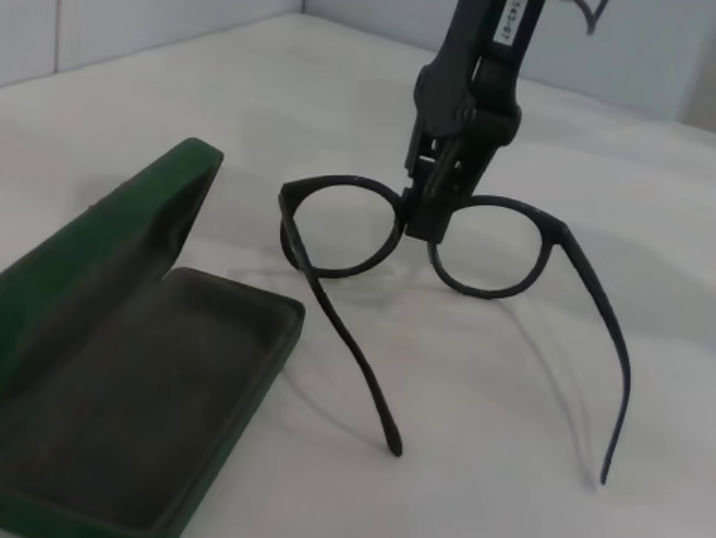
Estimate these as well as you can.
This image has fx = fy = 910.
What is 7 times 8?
56

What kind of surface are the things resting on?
A plain white surface

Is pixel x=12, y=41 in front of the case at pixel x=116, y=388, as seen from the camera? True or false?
false

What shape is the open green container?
It is a rectangular box with rounded corners and a hinged lid.

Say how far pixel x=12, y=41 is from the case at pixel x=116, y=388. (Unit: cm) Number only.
34.4

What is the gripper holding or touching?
A pair of black glasses

